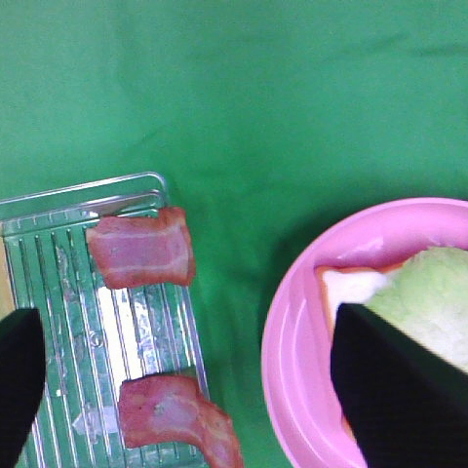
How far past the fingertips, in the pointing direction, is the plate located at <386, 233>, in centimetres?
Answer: 18.8 cm in the pointing direction.
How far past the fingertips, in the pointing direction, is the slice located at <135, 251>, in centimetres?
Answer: 19.0 cm in the pointing direction.
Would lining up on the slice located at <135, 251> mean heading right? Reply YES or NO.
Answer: NO
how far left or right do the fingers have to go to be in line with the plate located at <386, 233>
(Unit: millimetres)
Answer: Roughly 134 mm to the right.
